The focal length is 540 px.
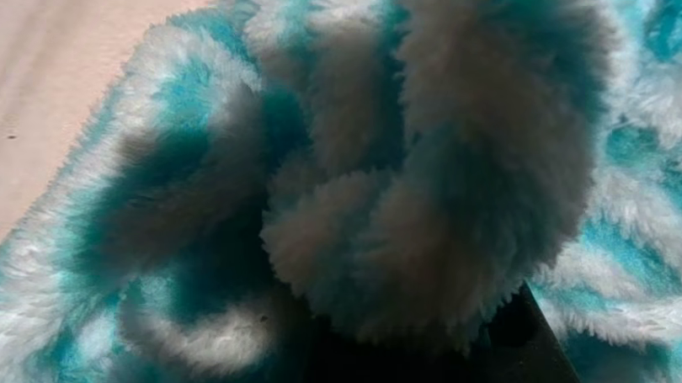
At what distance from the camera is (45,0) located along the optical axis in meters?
0.107

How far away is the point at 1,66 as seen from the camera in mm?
108

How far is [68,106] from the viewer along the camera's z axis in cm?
11.1

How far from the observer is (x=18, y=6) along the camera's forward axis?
0.106 meters
